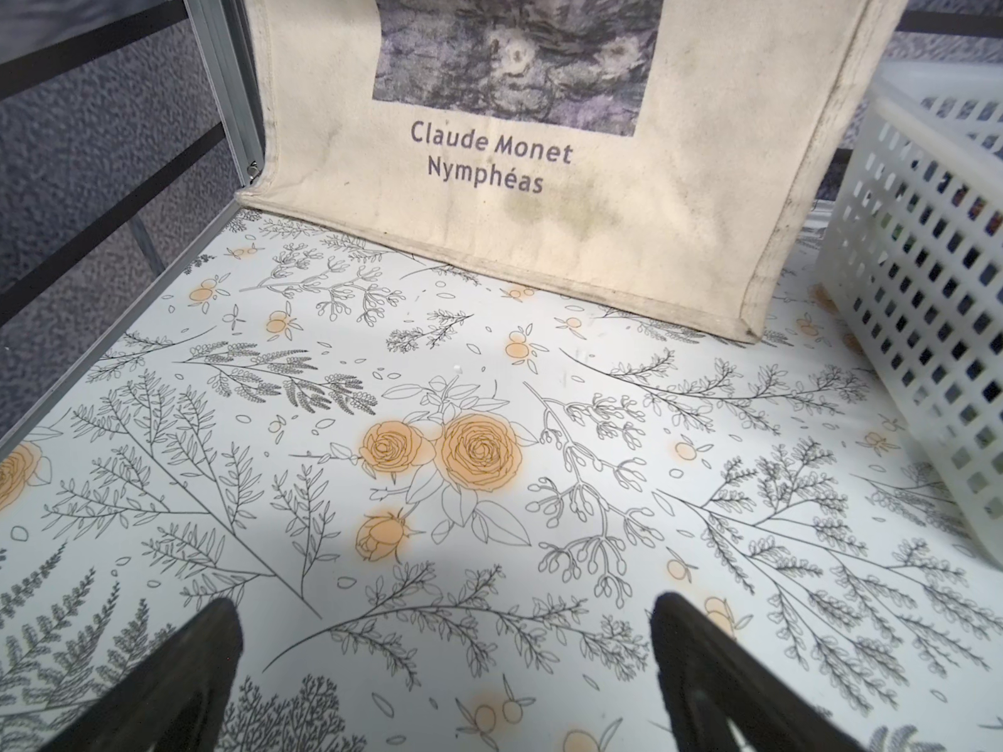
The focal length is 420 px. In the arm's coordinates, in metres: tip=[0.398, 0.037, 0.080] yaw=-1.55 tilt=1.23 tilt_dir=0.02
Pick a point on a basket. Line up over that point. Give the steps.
Basket: pixel (939, 260)
Going straight down, the gripper lands at: (437, 674)
Error right in the picture ≈ 0.214 m
Error up in the picture ≈ 0.129 m
Picture right, in the arm's axes = (cos(yaw), sin(yaw)) = (cos(-1.55), sin(-1.55)) = (0.021, -1.000)
Picture up, in the arm's axes = (-sin(yaw), cos(yaw)) = (1.000, 0.021)
Move = error right · picture right + error up · picture up = 0.214 · (0.021, -1.000) + 0.129 · (1.000, 0.021) = (0.133, -0.211) m
Goal = tip + move = (0.398, 0.037) + (0.133, -0.211) = (0.531, -0.174) m
Length of the move = √(0.133² + (-0.211)²) = 0.249 m
Already lined up (within 0.02 m)? 0.249 ≥ 0.02, so no
